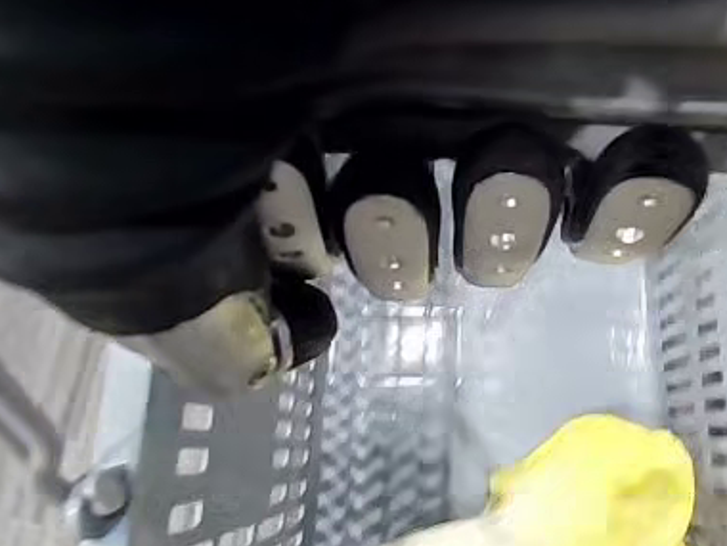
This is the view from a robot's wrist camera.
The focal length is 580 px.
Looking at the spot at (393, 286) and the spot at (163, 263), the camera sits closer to the spot at (163, 263).
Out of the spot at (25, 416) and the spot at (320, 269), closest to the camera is the spot at (320, 269).
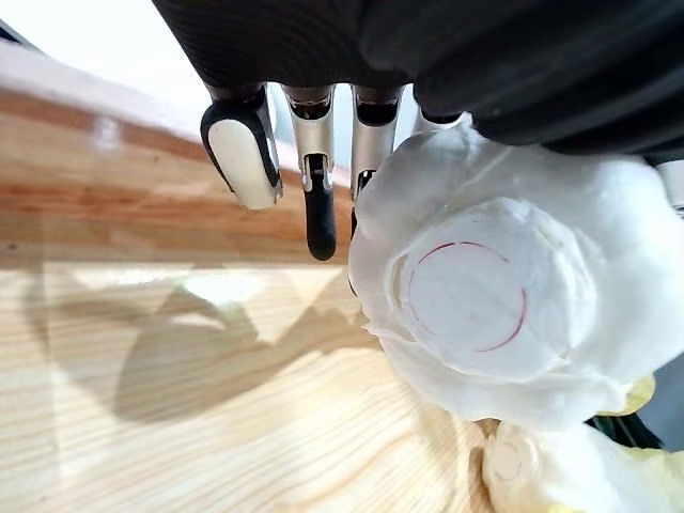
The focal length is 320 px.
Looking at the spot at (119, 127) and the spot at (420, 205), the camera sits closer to the spot at (420, 205).
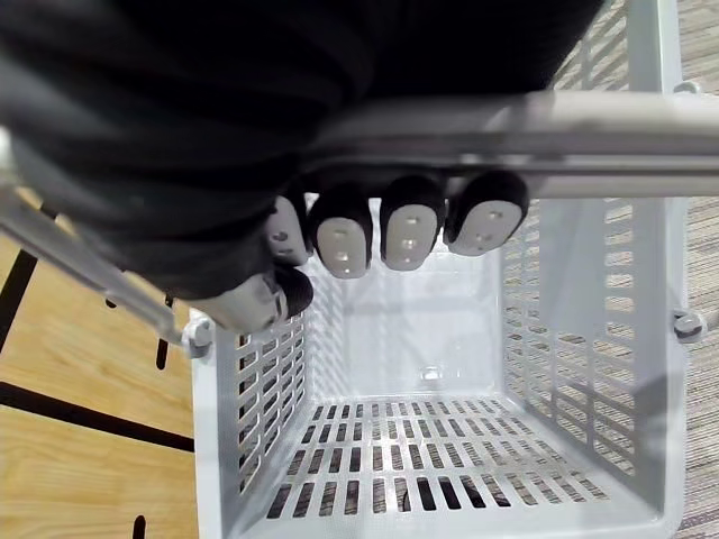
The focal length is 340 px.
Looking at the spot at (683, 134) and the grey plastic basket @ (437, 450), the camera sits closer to the spot at (683, 134).
